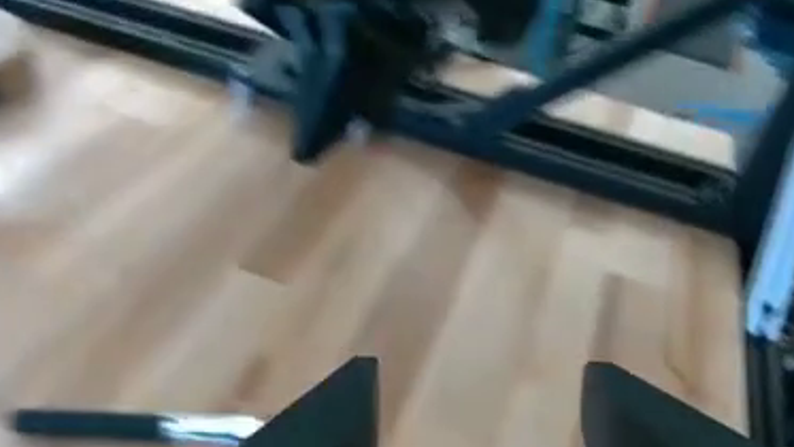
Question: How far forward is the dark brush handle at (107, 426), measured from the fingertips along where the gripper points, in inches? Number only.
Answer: 7.0

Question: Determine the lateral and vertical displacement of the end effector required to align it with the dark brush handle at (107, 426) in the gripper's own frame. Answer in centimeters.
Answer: left 16.1 / down 11.8

